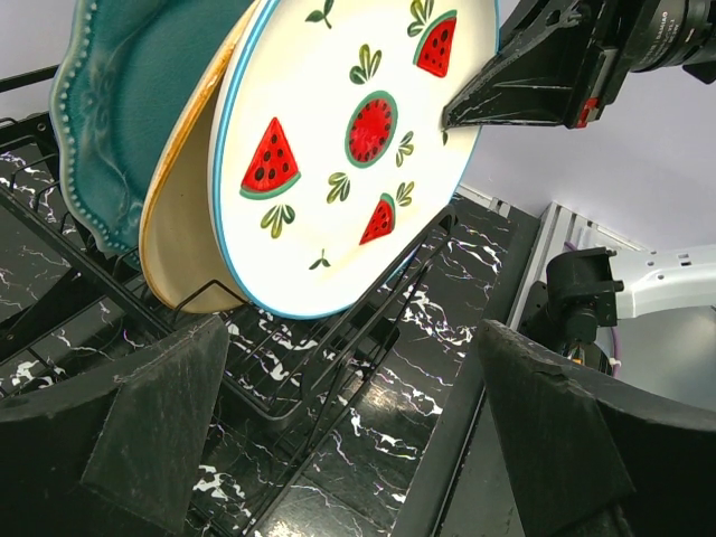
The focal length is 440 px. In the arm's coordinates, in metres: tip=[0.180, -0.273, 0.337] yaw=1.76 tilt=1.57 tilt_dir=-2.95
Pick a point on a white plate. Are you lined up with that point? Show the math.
White plate: at (348, 145)
Going straight down, the gripper lands at: (284, 519)
Offset right in the picture: about -0.004 m
Offset up in the picture: about 0.115 m
Picture right, in the arm's axes = (cos(yaw), sin(yaw)) = (cos(1.76), sin(1.76)) = (-0.188, 0.982)
Picture up, in the arm's axes = (-sin(yaw), cos(yaw)) = (-0.982, -0.188)
Move = offset right * picture right + offset up * picture up = -0.004 * (-0.188, 0.982) + 0.115 * (-0.982, -0.188) = (-0.112, -0.026) m
New position = tip + move = (0.180, -0.273) + (-0.112, -0.026) = (0.068, -0.299) m
Length of the move = sqrt((-0.112)^2 + (-0.026)^2) = 0.115 m
Lined up (within 0.02 m)? 0.115 >= 0.02, so no
